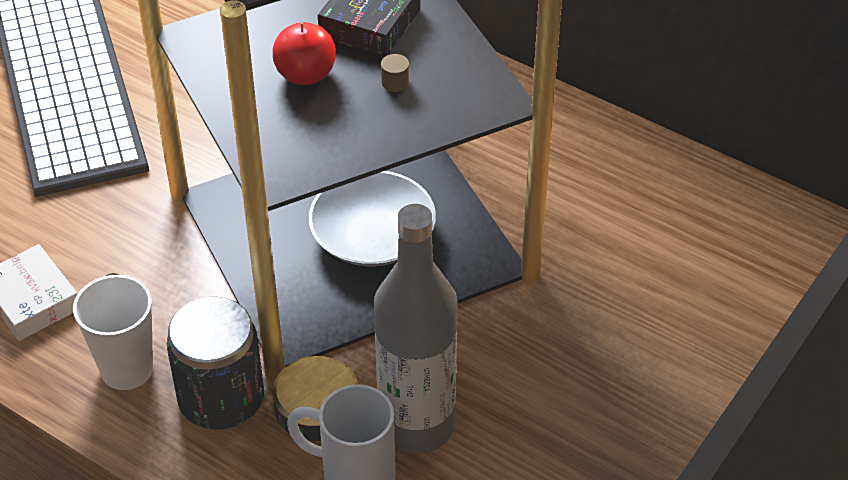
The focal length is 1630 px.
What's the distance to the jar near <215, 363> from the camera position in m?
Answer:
1.53 m
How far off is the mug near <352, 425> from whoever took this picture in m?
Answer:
1.56 m
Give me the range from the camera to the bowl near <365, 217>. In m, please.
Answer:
1.78 m
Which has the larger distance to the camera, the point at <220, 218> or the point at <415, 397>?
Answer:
the point at <220, 218>
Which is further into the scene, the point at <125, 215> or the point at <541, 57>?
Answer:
the point at <125, 215>
